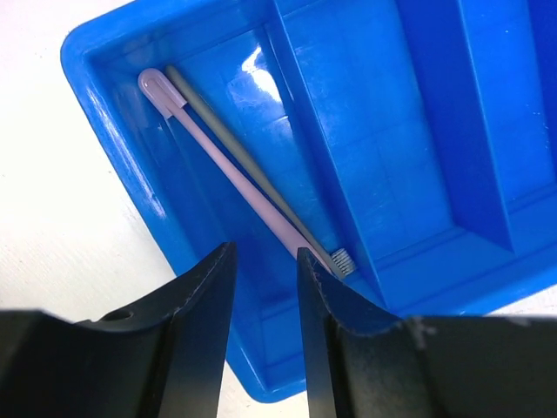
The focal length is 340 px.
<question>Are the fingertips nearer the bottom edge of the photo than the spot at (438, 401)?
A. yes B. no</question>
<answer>B</answer>
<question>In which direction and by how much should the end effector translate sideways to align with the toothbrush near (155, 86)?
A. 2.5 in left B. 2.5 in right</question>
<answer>A</answer>
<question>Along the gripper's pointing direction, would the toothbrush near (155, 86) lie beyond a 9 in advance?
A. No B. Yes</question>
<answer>A</answer>
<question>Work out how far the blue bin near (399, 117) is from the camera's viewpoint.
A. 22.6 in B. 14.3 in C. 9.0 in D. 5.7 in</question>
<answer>C</answer>
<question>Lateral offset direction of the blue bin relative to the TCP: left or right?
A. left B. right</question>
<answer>B</answer>
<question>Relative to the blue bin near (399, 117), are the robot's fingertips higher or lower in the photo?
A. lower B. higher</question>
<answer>A</answer>
